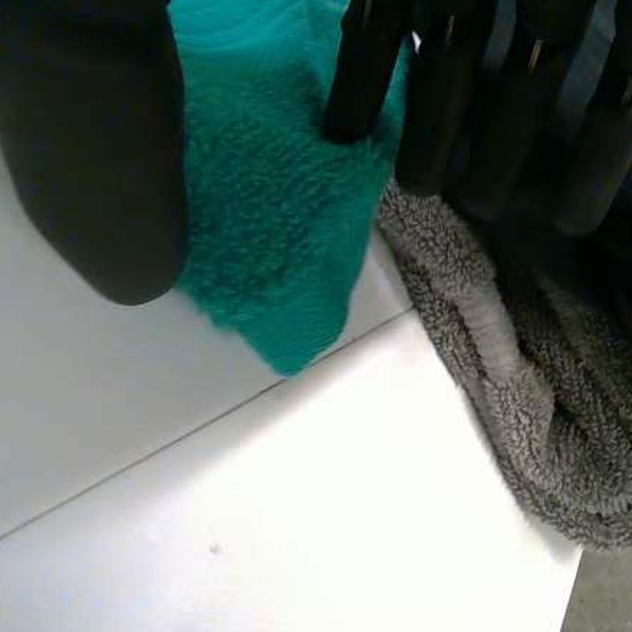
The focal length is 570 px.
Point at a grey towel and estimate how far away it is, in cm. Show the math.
Position in the image: (581, 420)
Edge pixels: (465, 391), (604, 317)
Span in pixels = sqrt((604 - 465)**2 + (391 - 317)**2) = 157 px
Actual span ~ 5.7 cm
Distance from the camera = focal length * actual span / span in pixels = 570 * 5.7 / 157 = 20.7 cm
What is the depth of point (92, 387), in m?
0.11
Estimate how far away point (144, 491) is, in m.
0.11
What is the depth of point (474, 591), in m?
0.17
